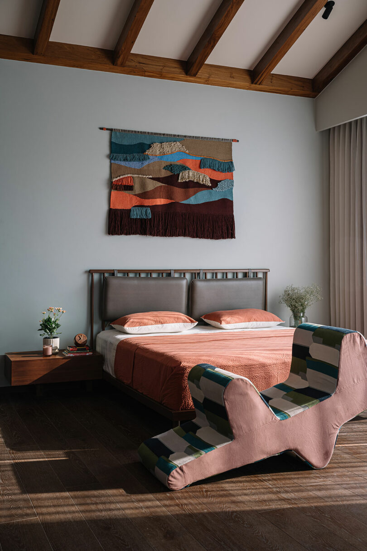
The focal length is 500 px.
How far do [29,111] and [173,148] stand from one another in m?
1.43

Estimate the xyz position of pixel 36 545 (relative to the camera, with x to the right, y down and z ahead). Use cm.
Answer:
(-58, 107, 196)

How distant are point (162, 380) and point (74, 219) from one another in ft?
7.05

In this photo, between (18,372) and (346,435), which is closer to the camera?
(346,435)

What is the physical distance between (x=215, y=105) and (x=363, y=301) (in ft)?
8.64

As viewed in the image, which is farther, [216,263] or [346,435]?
[216,263]

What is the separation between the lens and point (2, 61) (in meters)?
4.42

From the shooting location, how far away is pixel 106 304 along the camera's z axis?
4676 millimetres

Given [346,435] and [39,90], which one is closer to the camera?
[346,435]

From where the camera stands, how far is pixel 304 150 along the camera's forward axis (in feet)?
19.0

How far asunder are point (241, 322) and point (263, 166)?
188 cm

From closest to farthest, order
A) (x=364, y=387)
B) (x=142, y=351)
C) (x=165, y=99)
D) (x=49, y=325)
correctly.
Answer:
(x=364, y=387) < (x=142, y=351) < (x=49, y=325) < (x=165, y=99)

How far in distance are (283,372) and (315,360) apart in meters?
0.51

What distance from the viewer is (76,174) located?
185 inches

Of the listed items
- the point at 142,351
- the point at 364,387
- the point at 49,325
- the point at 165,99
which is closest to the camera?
the point at 364,387

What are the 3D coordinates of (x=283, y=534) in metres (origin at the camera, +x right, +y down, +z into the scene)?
(0.41, 1.06, 2.03)

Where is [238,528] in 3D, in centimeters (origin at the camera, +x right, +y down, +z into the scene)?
(23, 107, 209)

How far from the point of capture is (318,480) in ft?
8.41

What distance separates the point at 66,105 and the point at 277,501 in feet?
12.7

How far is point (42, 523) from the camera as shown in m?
2.13

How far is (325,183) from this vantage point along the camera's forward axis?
5.90m

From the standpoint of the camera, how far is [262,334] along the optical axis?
4.37m

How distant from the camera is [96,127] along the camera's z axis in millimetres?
4789
